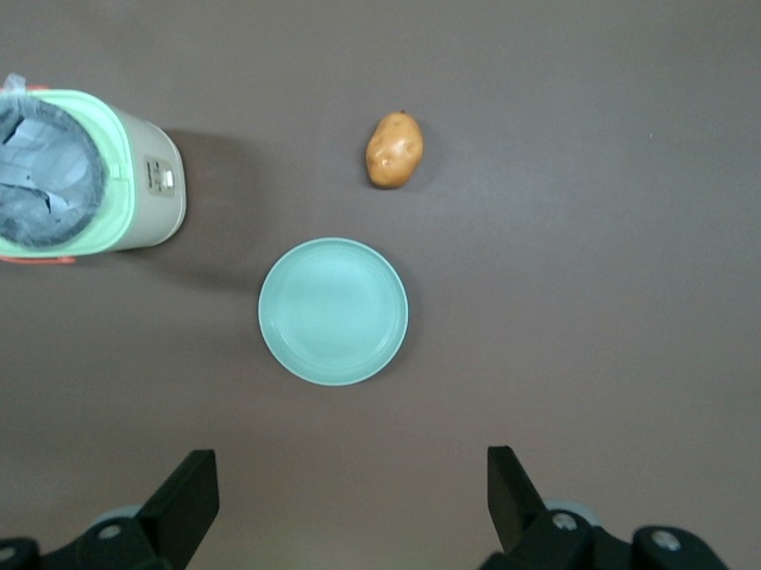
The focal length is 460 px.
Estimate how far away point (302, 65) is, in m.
0.591
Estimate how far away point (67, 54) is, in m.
0.594
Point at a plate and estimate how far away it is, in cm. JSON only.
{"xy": [334, 297], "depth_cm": 62.1}
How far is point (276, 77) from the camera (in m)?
0.593
